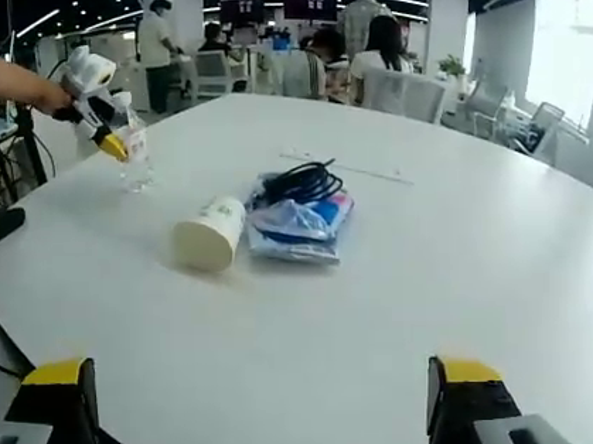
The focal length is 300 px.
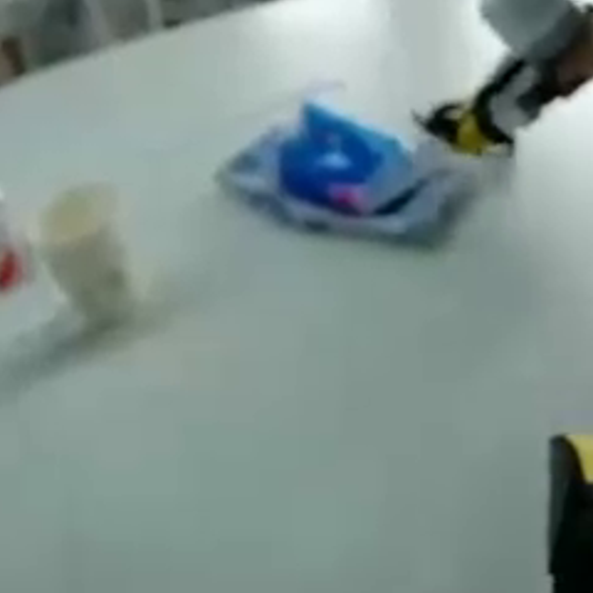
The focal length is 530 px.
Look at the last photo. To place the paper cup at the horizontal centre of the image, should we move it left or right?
Right.
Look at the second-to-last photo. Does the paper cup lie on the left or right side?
Left.
